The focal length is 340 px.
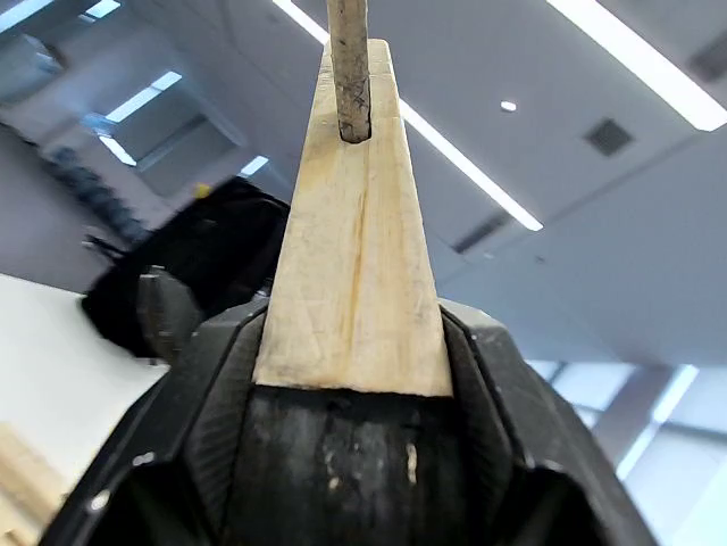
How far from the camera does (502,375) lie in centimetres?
6.0

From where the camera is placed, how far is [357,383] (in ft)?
0.23

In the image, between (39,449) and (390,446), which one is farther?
(39,449)

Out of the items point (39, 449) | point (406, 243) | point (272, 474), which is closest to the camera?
point (272, 474)

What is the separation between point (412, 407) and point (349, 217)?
0.187 feet

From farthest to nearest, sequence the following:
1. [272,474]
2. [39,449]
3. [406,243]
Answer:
[39,449] → [406,243] → [272,474]

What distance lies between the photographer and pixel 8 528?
269 millimetres

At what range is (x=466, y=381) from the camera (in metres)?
0.07

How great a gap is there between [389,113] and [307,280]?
7.4cm

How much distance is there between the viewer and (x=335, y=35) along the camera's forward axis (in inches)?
4.02

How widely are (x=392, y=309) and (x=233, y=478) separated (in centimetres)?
4.7

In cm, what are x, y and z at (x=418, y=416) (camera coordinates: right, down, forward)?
(1.1, 2.5, 6.9)

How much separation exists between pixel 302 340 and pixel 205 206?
2.519 feet

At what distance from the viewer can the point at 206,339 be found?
71 mm

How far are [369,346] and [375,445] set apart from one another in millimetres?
20

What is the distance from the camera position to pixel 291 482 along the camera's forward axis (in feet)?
0.21

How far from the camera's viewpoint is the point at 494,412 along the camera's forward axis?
55 mm

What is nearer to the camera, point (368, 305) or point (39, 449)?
point (368, 305)

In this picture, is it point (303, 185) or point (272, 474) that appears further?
point (303, 185)

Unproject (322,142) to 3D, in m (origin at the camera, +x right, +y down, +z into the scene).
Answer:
(-0.015, -0.051, 0.119)

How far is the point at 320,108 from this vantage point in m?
0.13

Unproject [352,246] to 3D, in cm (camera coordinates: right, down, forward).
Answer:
(-0.3, -1.3, 9.5)
